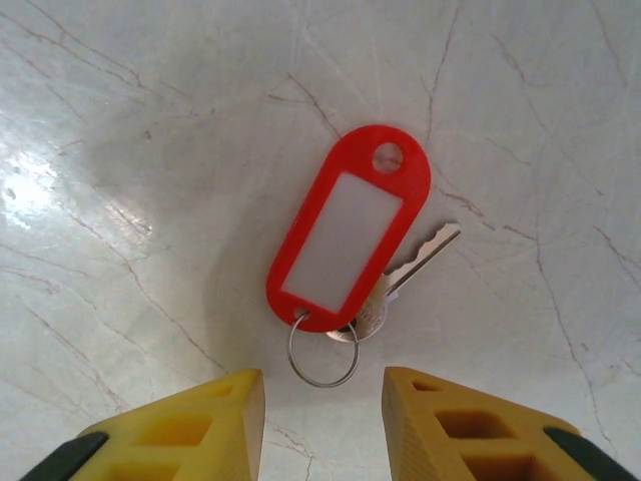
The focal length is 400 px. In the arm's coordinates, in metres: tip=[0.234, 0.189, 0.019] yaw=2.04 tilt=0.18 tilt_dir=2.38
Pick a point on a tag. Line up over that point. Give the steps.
Tag: pixel (346, 236)
Spot straight below the gripper: (315, 365)
Gap right in the picture: about 0.006 m
Gap up in the picture: about 0.035 m
Picture right, in the arm's axes = (cos(yaw), sin(yaw)) = (cos(2.04), sin(2.04)) = (-0.452, 0.892)
Picture up, in the arm's axes = (-sin(yaw), cos(yaw)) = (-0.892, -0.452)
Move = gap right * picture right + gap up * picture up = 0.006 * (-0.452, 0.892) + 0.035 * (-0.892, -0.452) = (-0.034, -0.010) m
New position = tip + move = (0.234, 0.189) + (-0.034, -0.010) = (0.200, 0.179) m
Distance to move = sqrt((-0.034)^2 + (-0.010)^2) = 0.035 m
Already lined up (within 0.02 m)? 0.035 >= 0.02, so no
